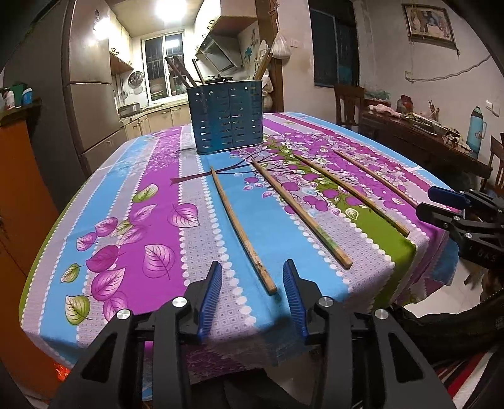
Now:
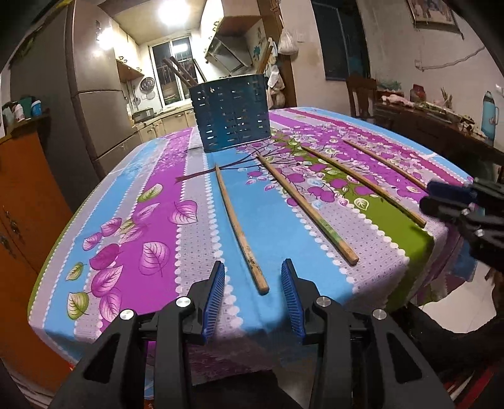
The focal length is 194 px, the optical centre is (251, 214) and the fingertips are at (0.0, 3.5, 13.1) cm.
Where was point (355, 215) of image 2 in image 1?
[347, 224]
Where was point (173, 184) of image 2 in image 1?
[169, 185]
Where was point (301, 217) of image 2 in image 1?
[299, 224]
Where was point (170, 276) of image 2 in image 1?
[178, 279]
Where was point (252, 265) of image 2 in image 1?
[260, 268]
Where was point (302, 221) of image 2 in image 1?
[300, 228]
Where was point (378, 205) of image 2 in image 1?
[367, 215]
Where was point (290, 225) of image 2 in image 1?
[289, 232]
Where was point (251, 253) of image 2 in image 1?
[258, 257]
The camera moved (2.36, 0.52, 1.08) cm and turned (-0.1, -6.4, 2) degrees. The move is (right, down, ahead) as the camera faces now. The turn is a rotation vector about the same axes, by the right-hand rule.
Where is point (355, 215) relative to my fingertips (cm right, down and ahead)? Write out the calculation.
In image 1: (347, 224)
Lens distortion: large, but it mostly cancels out here
With the camera's turn undone = (347, 224) rotated by (0.1, 6.4, -2) degrees = (376, 220)
Shift in x = 376 - 355 = 21 px
Pixels from centre = 376 - 251 = 125 px
Depth = (focal length * move right - pixels from centre * move ahead) / shift = (194 * 2.36 - 125 * 1.08) / 21 = (457.84 - 135) / 21 = 322.84 / 21 = 15.4 cm
Right of the camera ≈ 9.2 cm
Down from the camera ≈ 0.1 cm
From the fingertips = (right, down, depth) - fingertips = (9.2, 0.1, 15.4) - (0.0, 3.5, 13.1) = (9.2, -3.4, 2.3) cm
Between the fingers? no
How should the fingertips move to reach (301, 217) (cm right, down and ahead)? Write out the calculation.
In image 1: (299, 224)
Lens distortion: small
With the camera's turn undone = (299, 224) rotated by (0.1, 6.4, -2) degrees = (323, 222)
Shift in x = 323 - 301 = 22 px
Pixels from centre = 323 - 251 = 72 px
Depth = (focal length * move right - pixels from centre * move ahead) / shift = (194 * 2.36 - 72 * 1.08) / 22 = (457.84 - 77.76) / 22 = 380.08 / 22 = 17.3 cm
Right of the camera = (x - centre x) * depth / focal length = (301 - 251) * 17.3 / 194 = 4.5 cm
Down from the camera = (y - centre y) * depth / focal length = (217 - 214) * 17.3 / 194 = 0.3 cm
From the fingertips = (right, down, depth) - fingertips = (4.5, 0.3, 17.3) - (0.0, 3.5, 13.1) = (4.5, -3.2, 4.2) cm
Between the fingers? no
